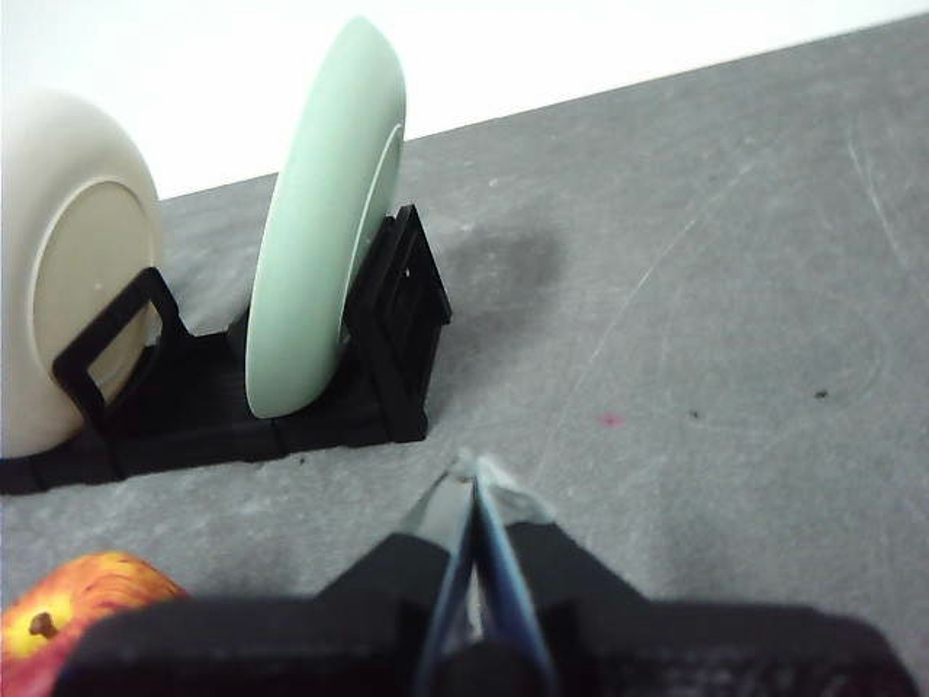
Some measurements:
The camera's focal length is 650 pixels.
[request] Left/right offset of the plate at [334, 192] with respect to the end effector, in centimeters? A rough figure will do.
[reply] left 5
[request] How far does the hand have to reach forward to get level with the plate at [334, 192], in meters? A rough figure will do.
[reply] 0.14
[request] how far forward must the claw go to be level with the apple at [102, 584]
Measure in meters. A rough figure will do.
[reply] 0.06
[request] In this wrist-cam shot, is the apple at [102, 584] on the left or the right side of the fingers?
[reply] left
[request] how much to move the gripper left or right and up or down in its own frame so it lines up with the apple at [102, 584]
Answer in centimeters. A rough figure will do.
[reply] left 12, down 8
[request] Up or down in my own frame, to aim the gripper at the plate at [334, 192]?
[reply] up
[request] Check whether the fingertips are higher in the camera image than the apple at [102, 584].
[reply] yes
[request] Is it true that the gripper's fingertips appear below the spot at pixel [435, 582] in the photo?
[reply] no
